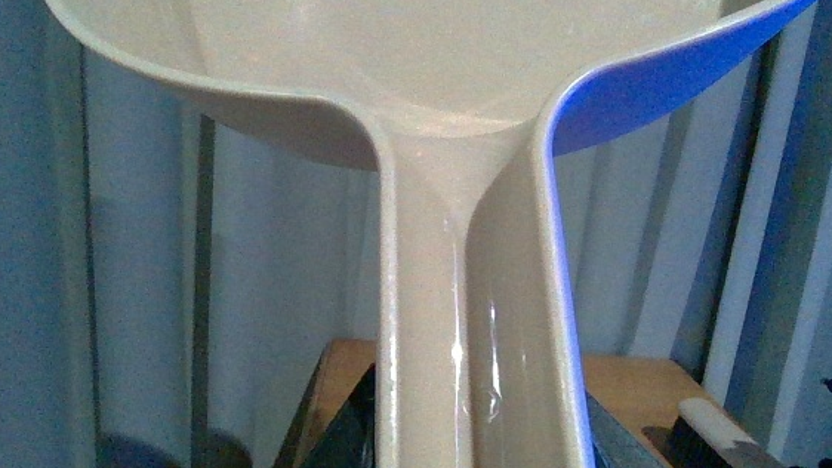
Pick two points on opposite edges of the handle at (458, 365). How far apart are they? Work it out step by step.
True size ≈ 2.6 cm
Edge pixels: (379, 365), (578, 365)
Size in pixels = 578 - 379 = 199 px
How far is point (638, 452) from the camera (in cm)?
8.0
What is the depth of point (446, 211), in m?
0.11
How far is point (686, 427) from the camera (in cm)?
58.3
